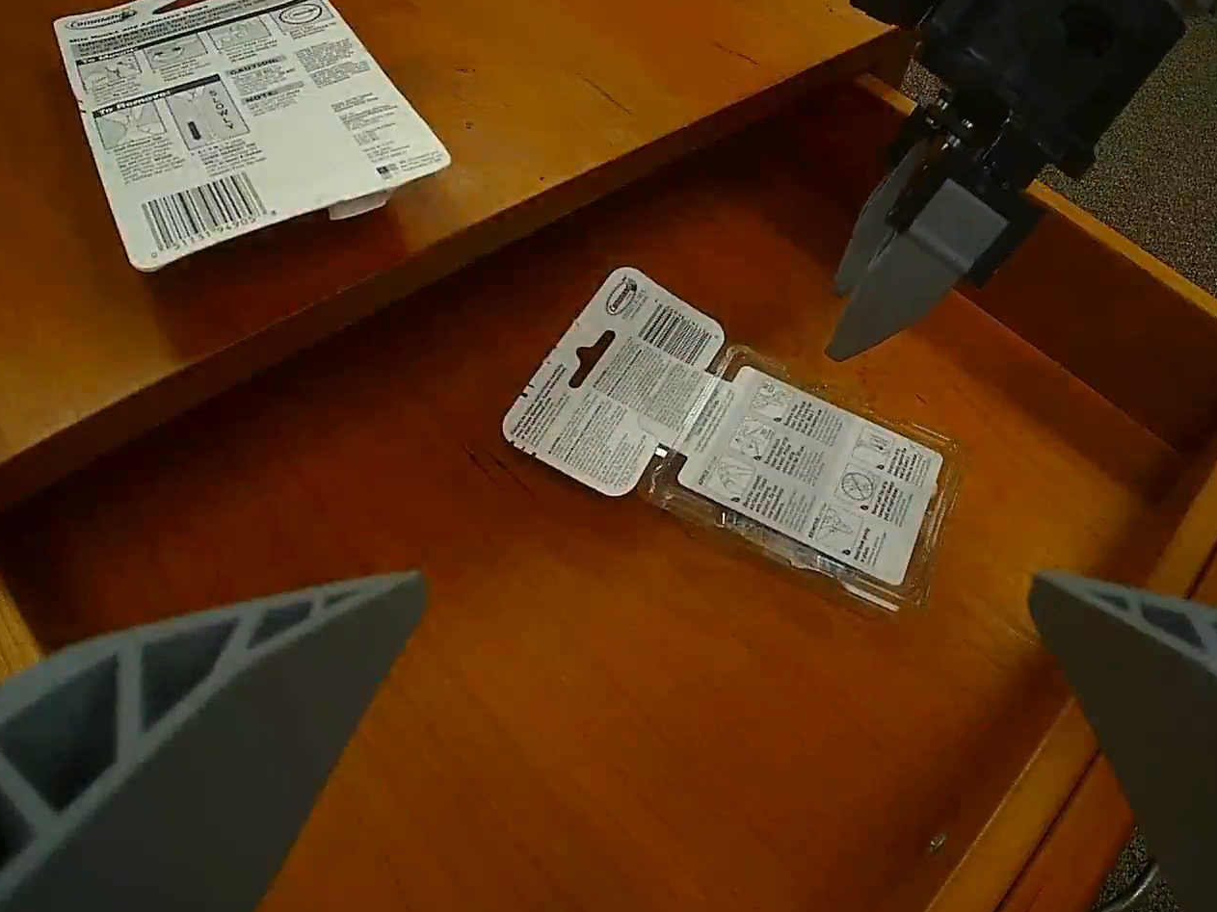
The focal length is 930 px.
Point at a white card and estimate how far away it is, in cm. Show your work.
Position in the image: (621, 387)
Opposite edges: (557, 345), (687, 431)
Size in the image = sqrt((687 - 557)**2 + (431 - 345)**2) = 156 px
True size ~ 6.4 cm
Distance from the camera = focal length * true size / size in the image = 930 * 6.4 / 156 = 38.2 cm
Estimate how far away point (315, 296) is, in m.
0.286
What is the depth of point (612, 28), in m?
0.425
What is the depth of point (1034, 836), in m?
0.240
